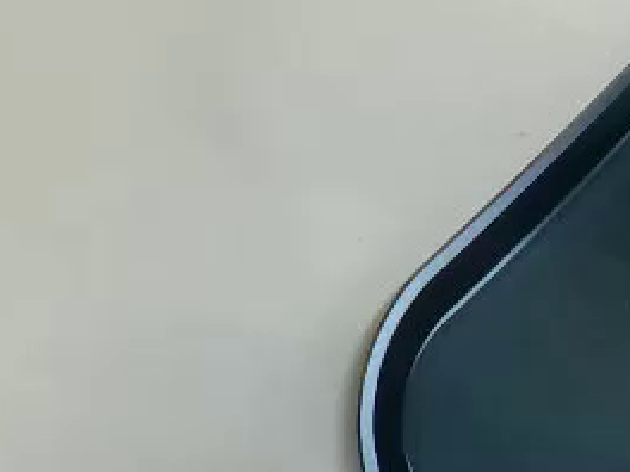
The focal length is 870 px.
Operator: What is the distance between the camera and point column 406, row 458, in centimetres? Tell me briefly.
Robot: Its depth is about 23.9 cm.
Operator: What is the distance between the camera and point column 435, row 249, in centimetres? Tell me briefly.
Robot: Around 26.2 cm.
Operator: How far away from the viewer does point column 428, row 148 sit, in centimetres? Tell me briefly.
Robot: Looks like 26.9 cm.
Operator: What distance separates point column 75, row 139 from the camera, in centimetres? Tell me briefly.
Robot: Point column 75, row 139 sits about 25.8 cm away.
